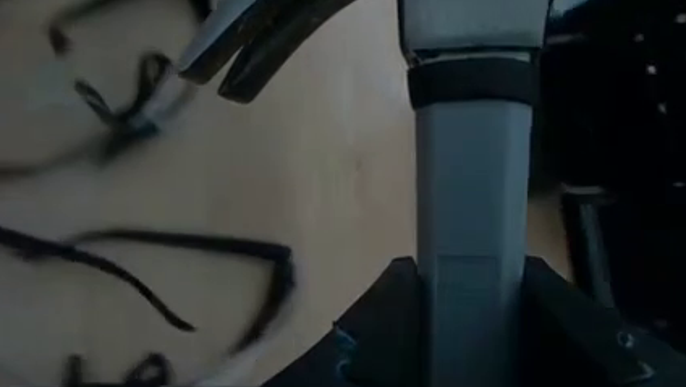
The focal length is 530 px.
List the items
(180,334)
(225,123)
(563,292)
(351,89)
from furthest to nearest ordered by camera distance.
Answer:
(351,89) → (225,123) → (180,334) → (563,292)

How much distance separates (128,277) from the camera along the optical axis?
0.21 m

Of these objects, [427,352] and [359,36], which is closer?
[427,352]

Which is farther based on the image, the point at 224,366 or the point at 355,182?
the point at 355,182

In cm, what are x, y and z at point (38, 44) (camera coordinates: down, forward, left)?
(-5.5, 21.0, 11.2)

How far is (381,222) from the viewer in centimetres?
29.4

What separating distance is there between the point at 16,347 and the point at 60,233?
1.52 inches

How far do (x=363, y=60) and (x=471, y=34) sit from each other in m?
0.24

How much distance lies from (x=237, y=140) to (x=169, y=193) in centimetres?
4.2

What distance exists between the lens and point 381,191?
0.983 feet

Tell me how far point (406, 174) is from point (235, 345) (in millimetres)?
144

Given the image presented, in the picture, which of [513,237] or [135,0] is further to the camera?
[135,0]

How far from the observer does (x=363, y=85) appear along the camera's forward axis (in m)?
0.31

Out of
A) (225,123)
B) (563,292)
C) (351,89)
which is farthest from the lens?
(351,89)

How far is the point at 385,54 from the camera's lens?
0.33m

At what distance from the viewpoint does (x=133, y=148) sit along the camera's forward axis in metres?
0.22

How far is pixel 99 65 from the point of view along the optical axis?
0.22 m

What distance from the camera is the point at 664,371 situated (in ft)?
0.19

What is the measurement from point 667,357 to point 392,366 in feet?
0.11

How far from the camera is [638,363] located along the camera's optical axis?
5.9cm

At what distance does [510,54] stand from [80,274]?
17.3 centimetres

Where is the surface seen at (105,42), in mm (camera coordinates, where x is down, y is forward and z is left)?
(-61, 226, 94)

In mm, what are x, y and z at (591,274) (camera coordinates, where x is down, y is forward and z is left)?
(65, 399, -199)
